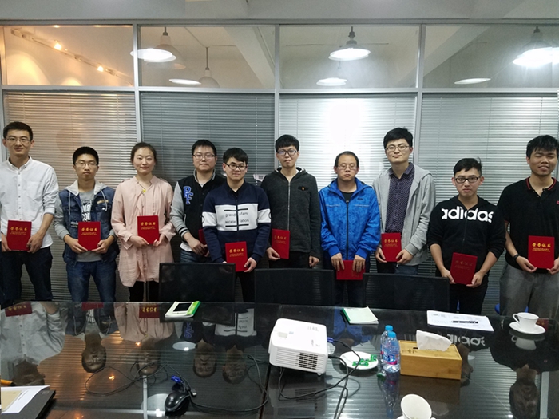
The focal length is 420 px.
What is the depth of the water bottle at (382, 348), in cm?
175.9
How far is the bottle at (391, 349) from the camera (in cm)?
169.8
